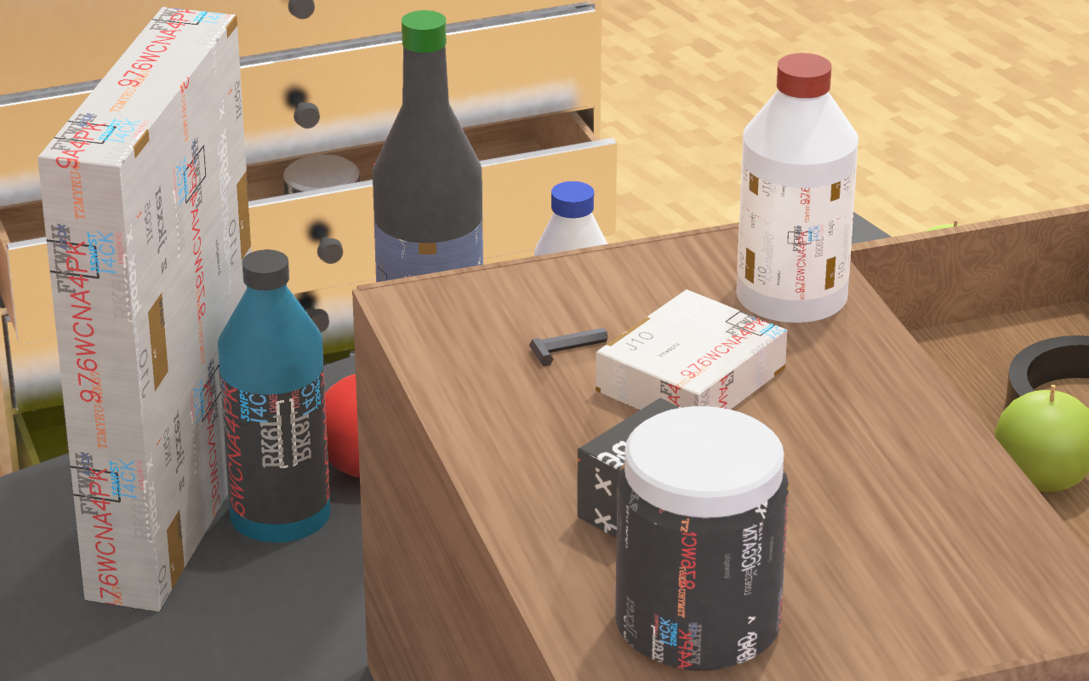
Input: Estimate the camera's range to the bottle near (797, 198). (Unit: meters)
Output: 1.59
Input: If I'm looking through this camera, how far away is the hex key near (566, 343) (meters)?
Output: 1.60
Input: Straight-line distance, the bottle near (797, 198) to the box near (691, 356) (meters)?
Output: 0.11
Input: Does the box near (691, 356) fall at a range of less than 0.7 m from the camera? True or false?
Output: False.
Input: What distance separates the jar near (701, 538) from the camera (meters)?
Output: 1.32
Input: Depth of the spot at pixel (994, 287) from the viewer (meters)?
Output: 1.79
